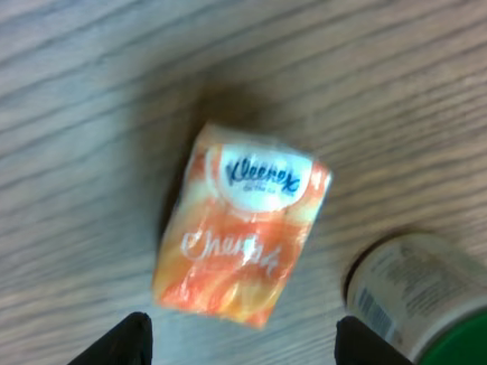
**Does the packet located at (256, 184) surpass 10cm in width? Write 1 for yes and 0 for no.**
0

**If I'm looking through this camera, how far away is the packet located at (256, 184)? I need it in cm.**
roughly 12.8cm

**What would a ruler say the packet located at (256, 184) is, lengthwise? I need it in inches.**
roughly 2.9in

